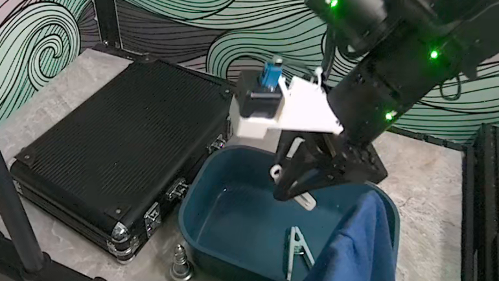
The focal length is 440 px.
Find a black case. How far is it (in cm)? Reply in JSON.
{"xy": [108, 171], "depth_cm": 55.9}
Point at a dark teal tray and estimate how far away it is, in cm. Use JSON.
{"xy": [233, 219], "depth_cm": 57.5}
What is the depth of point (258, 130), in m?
0.35
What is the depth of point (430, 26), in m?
0.32
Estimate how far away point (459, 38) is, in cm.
30.6
